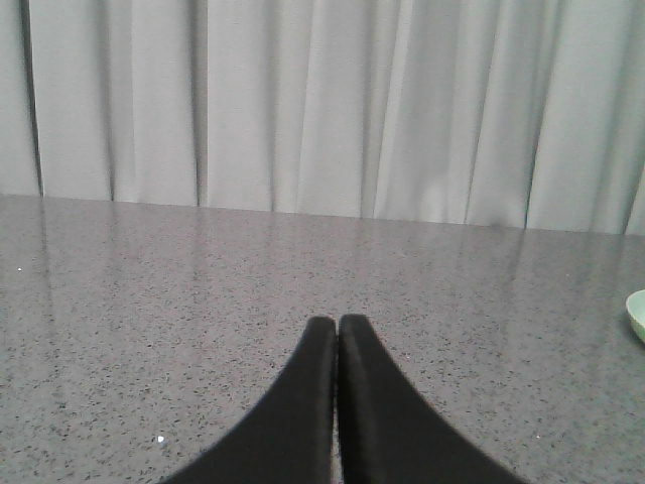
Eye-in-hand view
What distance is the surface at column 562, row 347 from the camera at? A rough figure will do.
16 inches

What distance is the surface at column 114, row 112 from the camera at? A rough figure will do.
29 inches

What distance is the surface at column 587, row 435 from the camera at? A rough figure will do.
12 inches

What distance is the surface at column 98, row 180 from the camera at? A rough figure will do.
29 inches

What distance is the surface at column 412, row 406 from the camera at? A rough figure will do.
3 inches

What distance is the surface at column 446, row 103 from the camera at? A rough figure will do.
29 inches

